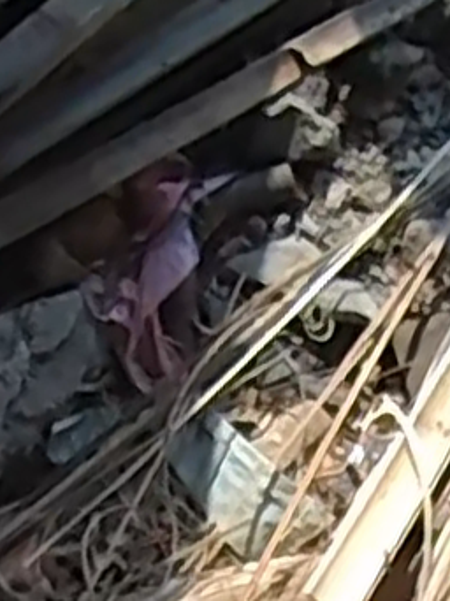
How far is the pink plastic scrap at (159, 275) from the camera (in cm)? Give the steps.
Endpoints: (197, 179), (139, 391)
Real size ~ 19.5 cm
Size in pixels = sqrt((197 - 139)**2 + (391 - 179)**2) = 220 px
Focal length ~ 1150 px
Distance = focal length * real size / size in pixels = 1150 * 19.5 / 220 = 101.9 cm
